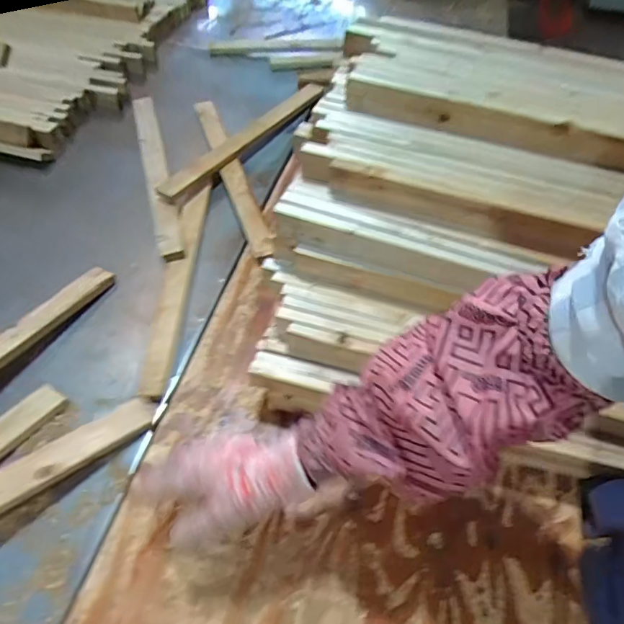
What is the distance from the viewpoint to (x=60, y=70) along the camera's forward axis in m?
1.053

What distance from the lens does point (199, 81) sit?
1302 mm

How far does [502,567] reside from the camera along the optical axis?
19.51 inches

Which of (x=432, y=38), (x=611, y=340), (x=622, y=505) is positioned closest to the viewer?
(x=611, y=340)

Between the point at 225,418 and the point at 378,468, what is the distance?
0.276m

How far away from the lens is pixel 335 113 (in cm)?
57.3

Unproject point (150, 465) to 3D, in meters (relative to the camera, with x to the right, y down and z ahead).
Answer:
(-0.189, 0.180, 0.537)

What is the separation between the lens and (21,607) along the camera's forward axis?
46.4cm

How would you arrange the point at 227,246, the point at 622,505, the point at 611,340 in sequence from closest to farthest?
the point at 611,340, the point at 622,505, the point at 227,246

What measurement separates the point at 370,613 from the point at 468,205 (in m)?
0.436

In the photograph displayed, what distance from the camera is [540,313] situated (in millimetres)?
294

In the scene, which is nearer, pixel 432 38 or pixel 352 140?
pixel 352 140

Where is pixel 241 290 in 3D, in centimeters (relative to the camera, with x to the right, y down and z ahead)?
(-10.7, -3.2, 69.0)

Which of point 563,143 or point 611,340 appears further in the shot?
point 563,143

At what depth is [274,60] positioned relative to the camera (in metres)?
1.360

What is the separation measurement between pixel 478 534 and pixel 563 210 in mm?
368

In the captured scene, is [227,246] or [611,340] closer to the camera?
[611,340]

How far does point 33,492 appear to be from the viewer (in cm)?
49.8

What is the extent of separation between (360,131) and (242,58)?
86.3 centimetres

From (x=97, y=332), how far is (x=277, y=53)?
106.6 cm

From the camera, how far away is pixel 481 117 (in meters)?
0.539

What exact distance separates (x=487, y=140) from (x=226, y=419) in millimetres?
465

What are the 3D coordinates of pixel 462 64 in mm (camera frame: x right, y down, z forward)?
(199, -327, 607)
